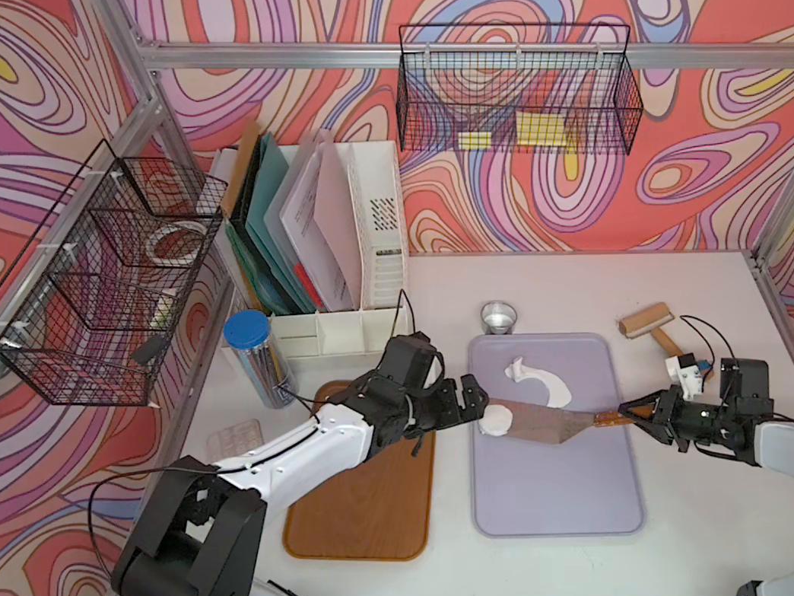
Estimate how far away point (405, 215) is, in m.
1.173
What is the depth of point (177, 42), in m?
0.899
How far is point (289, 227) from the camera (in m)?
0.885
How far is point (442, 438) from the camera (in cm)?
95.5
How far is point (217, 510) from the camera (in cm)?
48.1
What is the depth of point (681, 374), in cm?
86.7
